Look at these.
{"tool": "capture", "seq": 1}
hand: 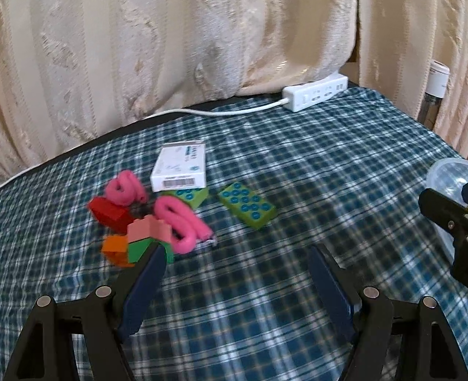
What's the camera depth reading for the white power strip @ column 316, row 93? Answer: It's 0.400 meters away.
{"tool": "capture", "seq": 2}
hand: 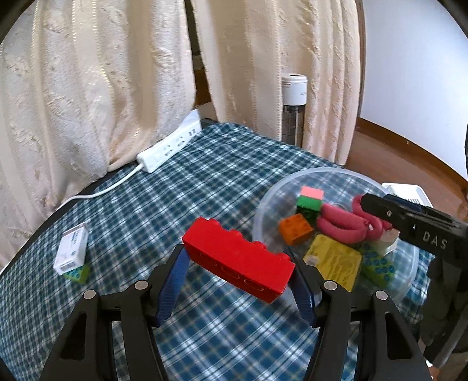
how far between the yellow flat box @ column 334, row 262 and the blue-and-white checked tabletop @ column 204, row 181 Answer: Estimated: 0.249 meters.
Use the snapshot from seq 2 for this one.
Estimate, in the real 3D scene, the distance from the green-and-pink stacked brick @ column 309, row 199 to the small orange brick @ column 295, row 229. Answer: I get 0.046 meters.
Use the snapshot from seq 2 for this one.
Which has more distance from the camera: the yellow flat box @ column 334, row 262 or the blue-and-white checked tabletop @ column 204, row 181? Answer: the blue-and-white checked tabletop
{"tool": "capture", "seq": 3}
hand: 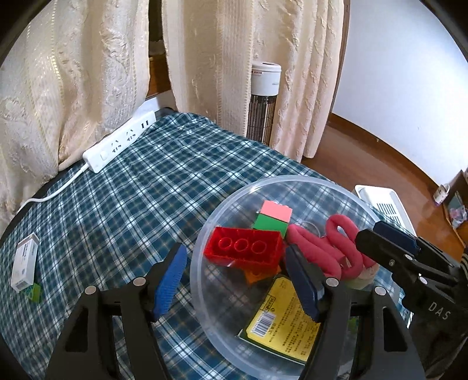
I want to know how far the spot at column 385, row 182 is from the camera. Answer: The camera is 1.364 meters from the spot at column 385, row 182.
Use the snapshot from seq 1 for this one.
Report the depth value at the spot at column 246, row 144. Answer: I'd say 0.340 meters.
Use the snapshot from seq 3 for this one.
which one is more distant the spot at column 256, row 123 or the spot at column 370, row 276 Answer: I think the spot at column 256, row 123.
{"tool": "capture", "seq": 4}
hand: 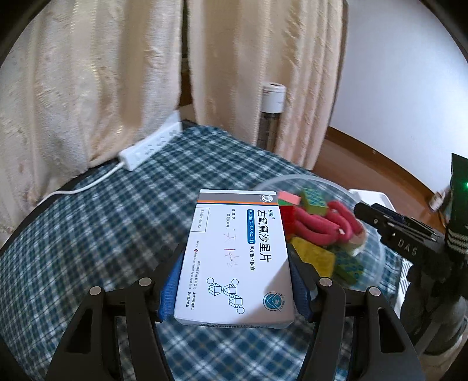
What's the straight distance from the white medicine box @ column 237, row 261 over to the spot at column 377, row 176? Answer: Just about 2.351 meters.
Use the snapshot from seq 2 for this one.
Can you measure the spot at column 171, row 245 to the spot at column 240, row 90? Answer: Estimated: 0.477 meters.
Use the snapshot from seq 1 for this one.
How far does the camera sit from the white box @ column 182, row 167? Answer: Depth: 0.261 meters.
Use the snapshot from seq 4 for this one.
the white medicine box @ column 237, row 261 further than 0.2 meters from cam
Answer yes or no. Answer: no
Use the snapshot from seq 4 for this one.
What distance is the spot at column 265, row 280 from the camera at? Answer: Around 0.091 meters.
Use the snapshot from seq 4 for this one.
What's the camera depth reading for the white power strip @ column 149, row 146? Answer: Roughly 0.370 meters from the viewpoint.
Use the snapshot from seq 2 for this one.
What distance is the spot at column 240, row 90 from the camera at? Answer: 0.511 meters from the camera.
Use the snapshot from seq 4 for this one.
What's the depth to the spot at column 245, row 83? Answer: It's roughly 0.446 meters from the lens.
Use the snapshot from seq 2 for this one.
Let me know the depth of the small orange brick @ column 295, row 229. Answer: Estimated at 0.211 meters.
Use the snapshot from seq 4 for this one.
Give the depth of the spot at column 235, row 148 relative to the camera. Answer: Its depth is about 0.407 meters.
